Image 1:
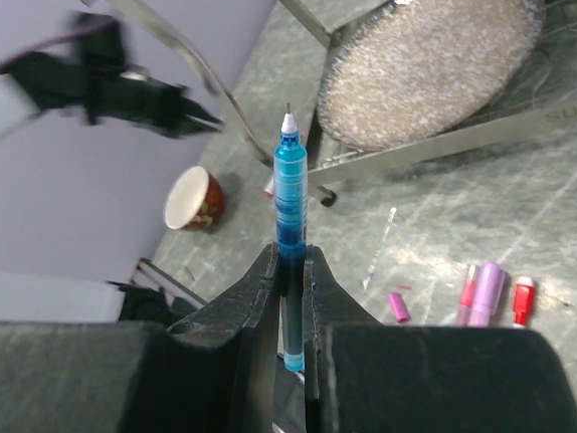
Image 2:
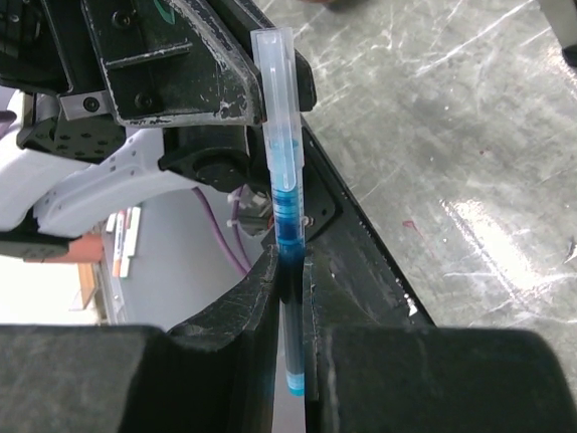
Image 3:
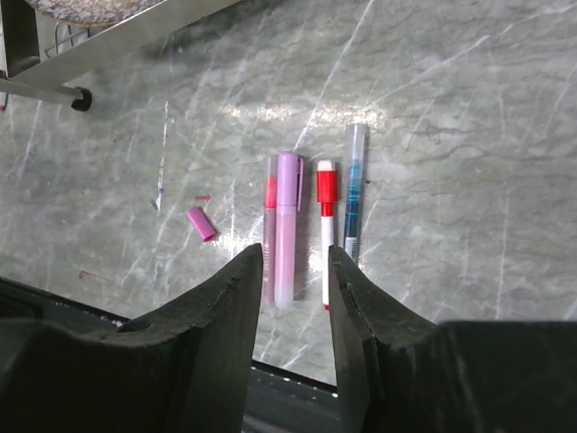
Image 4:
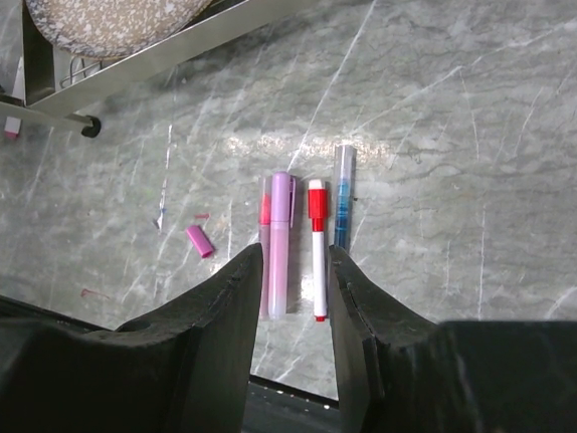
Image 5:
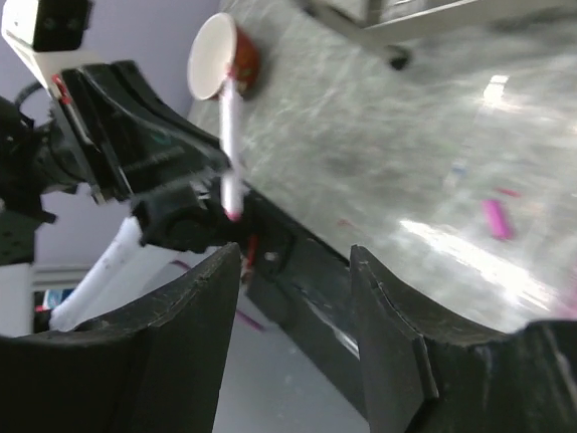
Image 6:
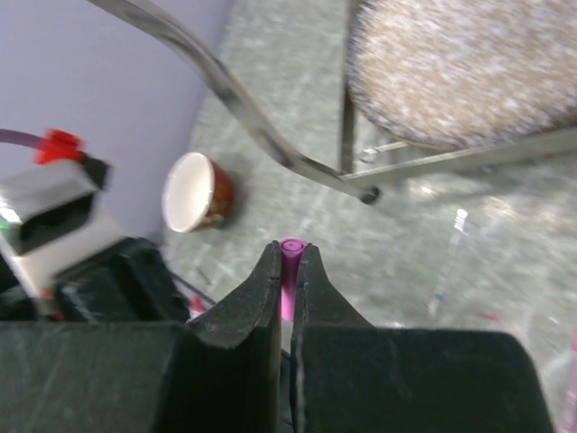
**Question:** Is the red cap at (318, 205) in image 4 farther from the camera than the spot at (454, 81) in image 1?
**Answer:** Nope.

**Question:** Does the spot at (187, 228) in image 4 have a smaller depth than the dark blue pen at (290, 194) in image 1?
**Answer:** Nope.

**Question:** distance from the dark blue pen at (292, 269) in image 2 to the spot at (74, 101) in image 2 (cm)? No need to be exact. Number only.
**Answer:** 11

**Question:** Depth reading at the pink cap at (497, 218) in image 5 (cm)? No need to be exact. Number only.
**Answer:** 30

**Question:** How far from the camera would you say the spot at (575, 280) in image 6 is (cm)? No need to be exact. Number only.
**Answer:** 29

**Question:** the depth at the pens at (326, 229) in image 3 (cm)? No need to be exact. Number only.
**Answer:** 29

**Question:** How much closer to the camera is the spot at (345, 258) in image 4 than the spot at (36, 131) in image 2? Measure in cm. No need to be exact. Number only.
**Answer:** 14

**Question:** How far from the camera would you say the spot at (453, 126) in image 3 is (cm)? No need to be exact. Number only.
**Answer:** 26

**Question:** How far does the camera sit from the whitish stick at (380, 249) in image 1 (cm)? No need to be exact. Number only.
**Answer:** 45

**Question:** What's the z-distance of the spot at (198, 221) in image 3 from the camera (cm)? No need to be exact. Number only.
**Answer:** 34

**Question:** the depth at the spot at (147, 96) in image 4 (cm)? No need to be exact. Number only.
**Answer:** 40

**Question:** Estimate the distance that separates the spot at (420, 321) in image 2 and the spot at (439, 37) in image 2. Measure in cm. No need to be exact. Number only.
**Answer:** 25

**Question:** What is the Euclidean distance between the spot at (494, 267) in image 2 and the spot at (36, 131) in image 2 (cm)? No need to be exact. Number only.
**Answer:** 33

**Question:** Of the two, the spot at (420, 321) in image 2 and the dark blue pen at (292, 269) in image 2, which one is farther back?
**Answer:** spot at (420, 321) in image 2

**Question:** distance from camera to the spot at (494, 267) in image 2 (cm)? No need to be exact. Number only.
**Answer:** 29

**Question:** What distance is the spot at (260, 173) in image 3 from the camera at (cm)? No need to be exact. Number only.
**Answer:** 32

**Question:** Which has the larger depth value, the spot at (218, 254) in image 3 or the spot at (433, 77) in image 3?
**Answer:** spot at (218, 254) in image 3

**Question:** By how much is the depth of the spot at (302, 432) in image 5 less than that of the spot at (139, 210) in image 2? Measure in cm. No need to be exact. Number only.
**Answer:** 28

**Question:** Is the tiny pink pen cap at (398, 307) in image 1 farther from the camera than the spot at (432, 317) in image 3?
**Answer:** Yep.

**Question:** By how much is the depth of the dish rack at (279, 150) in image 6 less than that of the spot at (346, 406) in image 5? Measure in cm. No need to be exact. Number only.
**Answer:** 8

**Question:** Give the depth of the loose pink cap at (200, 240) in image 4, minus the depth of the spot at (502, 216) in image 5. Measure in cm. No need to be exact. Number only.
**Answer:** 6

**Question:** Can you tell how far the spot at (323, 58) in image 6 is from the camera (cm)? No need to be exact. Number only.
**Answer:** 52

